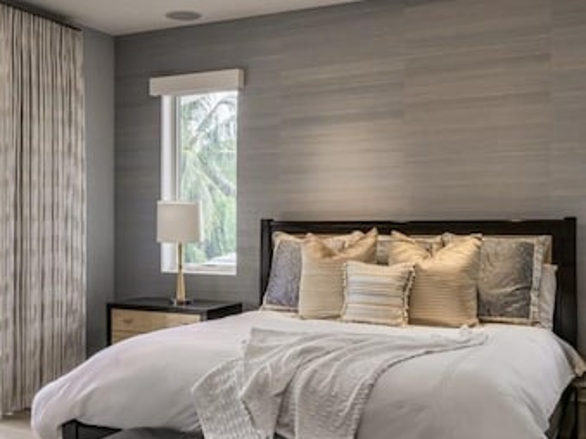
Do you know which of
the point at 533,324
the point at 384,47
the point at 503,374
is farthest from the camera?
the point at 384,47

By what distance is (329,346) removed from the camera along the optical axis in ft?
9.96

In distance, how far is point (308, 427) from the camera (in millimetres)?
2718

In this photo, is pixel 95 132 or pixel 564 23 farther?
pixel 95 132

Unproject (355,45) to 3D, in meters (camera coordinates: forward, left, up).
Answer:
(4.98, -0.40, 1.13)

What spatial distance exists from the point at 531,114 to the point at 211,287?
2423mm

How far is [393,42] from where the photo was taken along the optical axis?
16.0 ft

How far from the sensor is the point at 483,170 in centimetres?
464

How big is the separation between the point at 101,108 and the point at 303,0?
1.77 metres

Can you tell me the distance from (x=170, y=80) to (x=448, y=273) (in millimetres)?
2578

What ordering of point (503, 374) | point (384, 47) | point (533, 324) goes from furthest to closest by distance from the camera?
point (384, 47)
point (533, 324)
point (503, 374)

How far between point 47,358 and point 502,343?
120 inches

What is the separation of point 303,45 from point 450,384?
304 cm

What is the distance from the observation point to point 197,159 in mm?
5579

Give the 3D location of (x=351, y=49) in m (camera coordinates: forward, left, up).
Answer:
(4.99, -0.38, 1.11)

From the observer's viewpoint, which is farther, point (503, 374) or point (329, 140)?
point (329, 140)

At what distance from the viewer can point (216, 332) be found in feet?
11.8

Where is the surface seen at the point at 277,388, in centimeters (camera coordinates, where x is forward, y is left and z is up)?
(278, 6, -62)

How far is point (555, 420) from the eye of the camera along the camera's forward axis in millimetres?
3506

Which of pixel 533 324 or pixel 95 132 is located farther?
pixel 95 132

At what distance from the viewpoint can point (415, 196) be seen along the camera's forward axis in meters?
4.80

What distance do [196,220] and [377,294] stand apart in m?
1.51

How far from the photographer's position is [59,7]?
16.2 ft
